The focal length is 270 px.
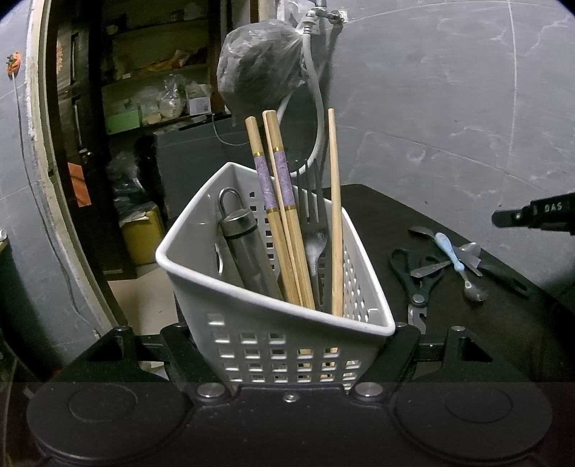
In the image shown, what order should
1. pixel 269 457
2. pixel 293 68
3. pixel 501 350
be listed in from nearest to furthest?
pixel 269 457 < pixel 501 350 < pixel 293 68

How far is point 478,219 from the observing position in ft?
1.305

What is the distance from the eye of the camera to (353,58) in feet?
1.805

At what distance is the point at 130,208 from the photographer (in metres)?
1.445

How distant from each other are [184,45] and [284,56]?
1499 millimetres

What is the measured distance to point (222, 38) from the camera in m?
1.397

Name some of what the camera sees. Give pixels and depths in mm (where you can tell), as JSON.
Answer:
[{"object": "knife", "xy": [503, 277], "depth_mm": 317}, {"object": "fork", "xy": [316, 216]}, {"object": "table", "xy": [377, 216], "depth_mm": 510}, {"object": "metal tube", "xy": [244, 252], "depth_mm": 121}]

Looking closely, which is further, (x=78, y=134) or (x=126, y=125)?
(x=126, y=125)

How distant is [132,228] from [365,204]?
1.436m

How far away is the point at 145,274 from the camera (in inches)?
61.26

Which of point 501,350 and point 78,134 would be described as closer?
point 501,350

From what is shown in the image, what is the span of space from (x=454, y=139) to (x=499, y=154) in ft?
0.317

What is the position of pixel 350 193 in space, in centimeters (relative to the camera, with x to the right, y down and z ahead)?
(14.6, -12.8, 62.4)

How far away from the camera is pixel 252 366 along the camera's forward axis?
10.0cm

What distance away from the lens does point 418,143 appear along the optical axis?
18.79 inches

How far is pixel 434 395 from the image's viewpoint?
0.166 feet

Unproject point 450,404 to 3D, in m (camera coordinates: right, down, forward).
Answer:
(0.038, 0.037, 0.046)

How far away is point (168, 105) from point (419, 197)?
5.955 ft
